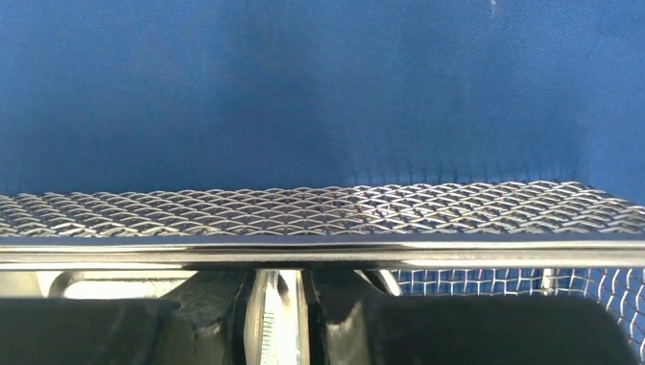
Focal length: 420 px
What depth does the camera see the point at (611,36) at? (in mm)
About 141 millimetres.

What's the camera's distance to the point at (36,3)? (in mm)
About 129 millimetres.

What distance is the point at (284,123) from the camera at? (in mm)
About 144 millimetres.

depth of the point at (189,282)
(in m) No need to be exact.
About 0.09 metres.

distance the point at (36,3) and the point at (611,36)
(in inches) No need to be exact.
About 7 inches.

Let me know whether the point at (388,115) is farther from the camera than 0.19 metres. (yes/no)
No.

